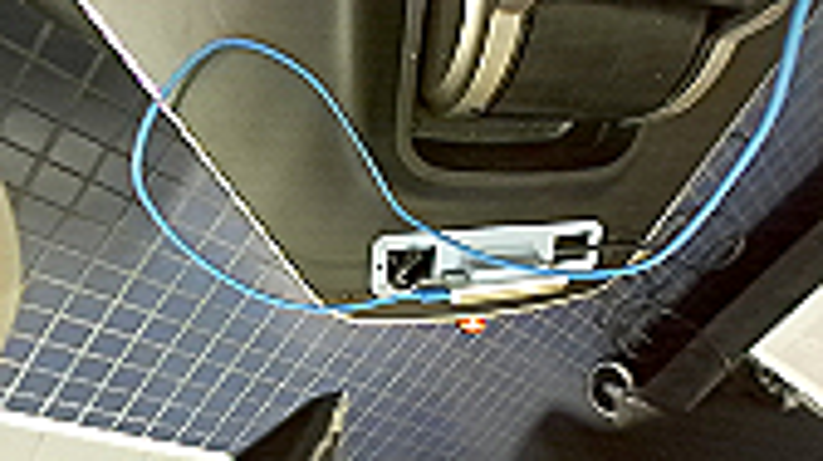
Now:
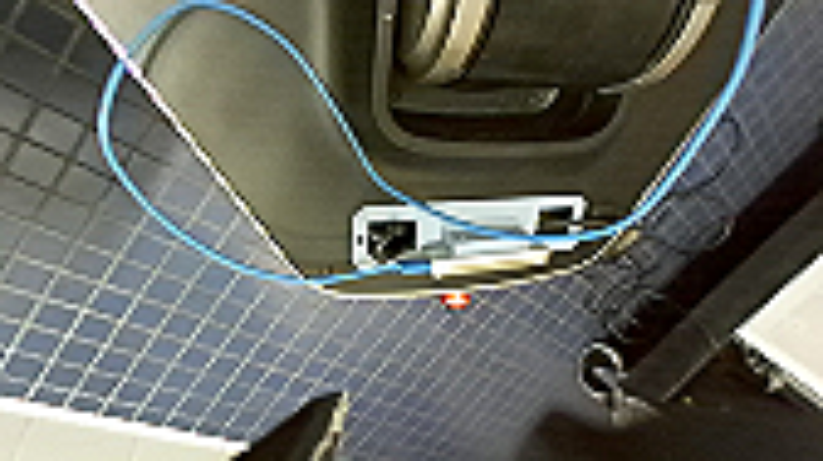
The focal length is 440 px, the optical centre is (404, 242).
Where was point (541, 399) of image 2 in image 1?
[549, 415]
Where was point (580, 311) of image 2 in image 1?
[589, 326]
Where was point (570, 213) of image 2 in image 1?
[586, 238]
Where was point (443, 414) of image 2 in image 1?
[452, 429]
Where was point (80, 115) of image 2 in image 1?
[97, 134]
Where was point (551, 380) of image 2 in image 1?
[560, 396]
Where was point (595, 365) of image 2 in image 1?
[604, 381]
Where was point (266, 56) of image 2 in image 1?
[293, 93]
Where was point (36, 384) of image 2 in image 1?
[50, 399]
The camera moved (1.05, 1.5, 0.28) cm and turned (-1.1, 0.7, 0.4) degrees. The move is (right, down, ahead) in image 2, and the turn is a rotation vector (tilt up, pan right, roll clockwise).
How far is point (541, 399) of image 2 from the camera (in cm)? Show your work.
Same point in image 1: (549, 415)
Lens distortion: small
Corrected for the turn = (549, 415) rotated by (1.1, -0.7, -0.4) degrees = (543, 404)
Disparity in y = 404 − 399 = 5 px, too small to triangulate
Depth ≈ 118.6 cm
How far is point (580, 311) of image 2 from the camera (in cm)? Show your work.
Same point in image 1: (589, 326)
Lens distortion: small
Corrected for the turn = (589, 326) rotated by (1.1, -0.7, -0.4) degrees = (583, 316)
Disparity in y = 316 − 311 = 5 px, too small to triangulate
Depth ≈ 105.5 cm
